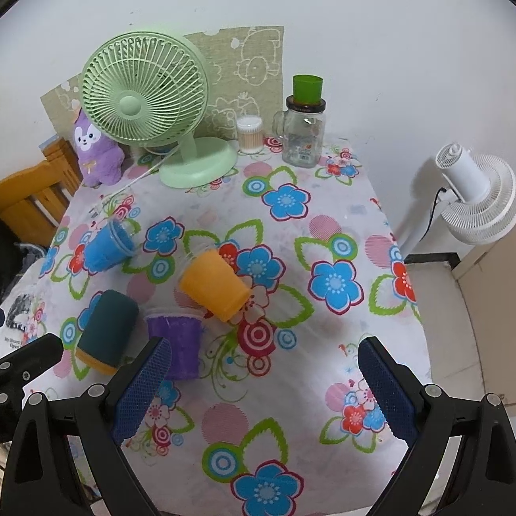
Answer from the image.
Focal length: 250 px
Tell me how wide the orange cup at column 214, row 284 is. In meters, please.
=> 0.081 meters
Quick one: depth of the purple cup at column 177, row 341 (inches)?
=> 9.6 inches
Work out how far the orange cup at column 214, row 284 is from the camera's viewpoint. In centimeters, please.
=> 28.2 centimeters
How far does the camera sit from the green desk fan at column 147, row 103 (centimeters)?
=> 24.9 centimeters
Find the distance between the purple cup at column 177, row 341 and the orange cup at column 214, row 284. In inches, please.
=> 3.2 inches
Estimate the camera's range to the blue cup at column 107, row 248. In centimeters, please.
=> 31.9 centimeters
